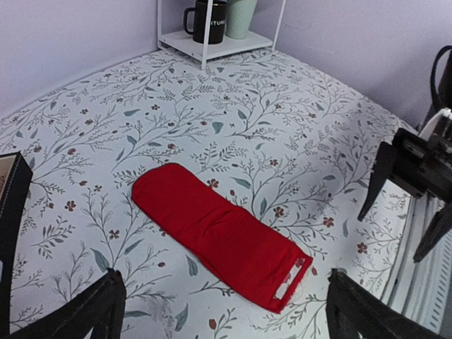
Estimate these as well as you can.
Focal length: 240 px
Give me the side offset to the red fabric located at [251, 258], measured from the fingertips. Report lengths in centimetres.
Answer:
3 cm right.
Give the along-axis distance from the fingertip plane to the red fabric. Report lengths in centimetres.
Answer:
12 cm.
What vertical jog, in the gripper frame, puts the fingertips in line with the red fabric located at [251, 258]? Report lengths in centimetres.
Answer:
11 cm down.
